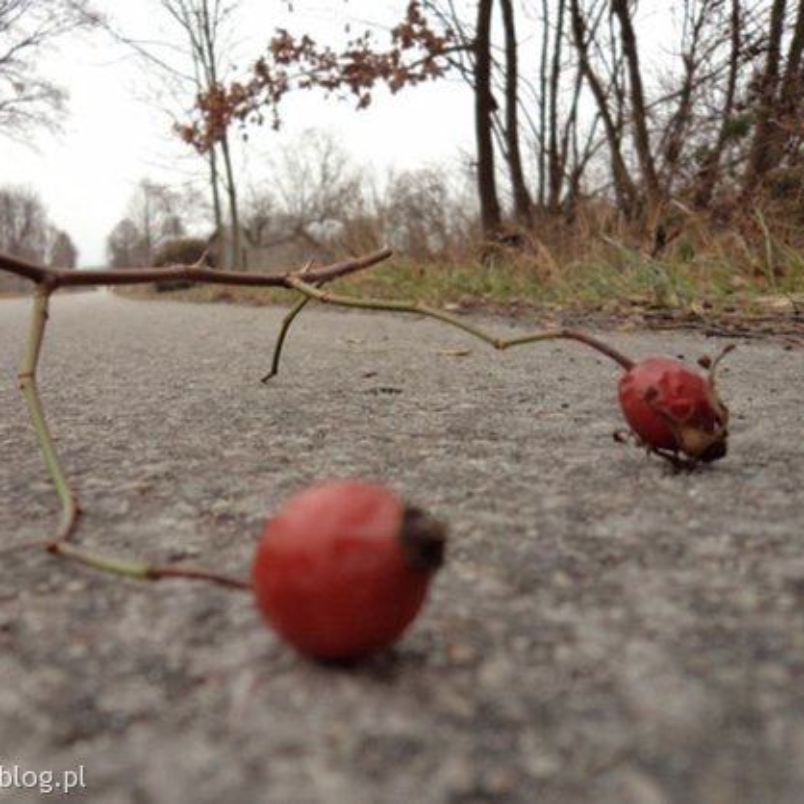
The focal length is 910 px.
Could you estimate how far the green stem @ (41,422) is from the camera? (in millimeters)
94 millimeters.

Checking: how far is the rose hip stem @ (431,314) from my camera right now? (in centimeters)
10.7 centimeters.

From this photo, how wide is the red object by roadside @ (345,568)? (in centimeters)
1.4 centimeters.

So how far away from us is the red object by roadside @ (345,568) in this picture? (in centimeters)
7.3 centimeters.

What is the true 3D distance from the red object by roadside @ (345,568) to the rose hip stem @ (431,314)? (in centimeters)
4.2 centimeters.

